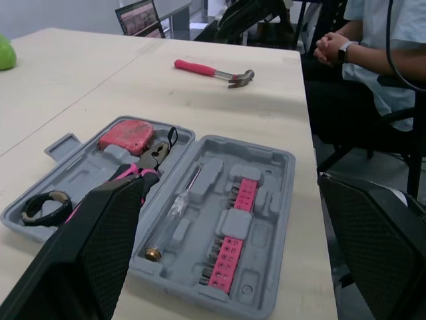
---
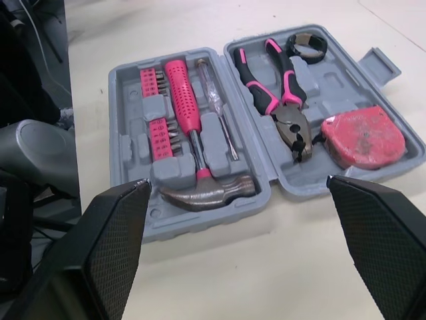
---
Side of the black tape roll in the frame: right.
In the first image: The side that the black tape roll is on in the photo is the left.
